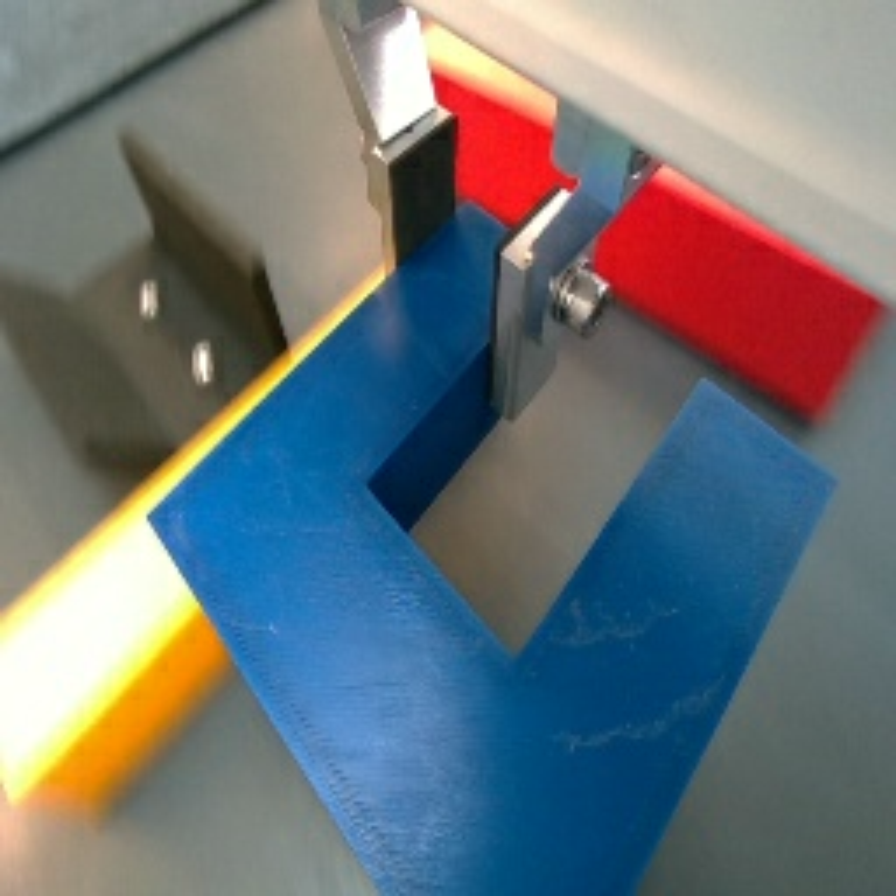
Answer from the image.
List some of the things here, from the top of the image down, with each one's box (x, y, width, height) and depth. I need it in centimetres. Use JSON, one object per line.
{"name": "red block", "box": [438, 77, 448, 343], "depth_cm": 22.5}
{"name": "black metal bracket", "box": [0, 133, 287, 339], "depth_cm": 25.7}
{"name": "yellow block", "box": [0, 273, 382, 543], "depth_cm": 16.0}

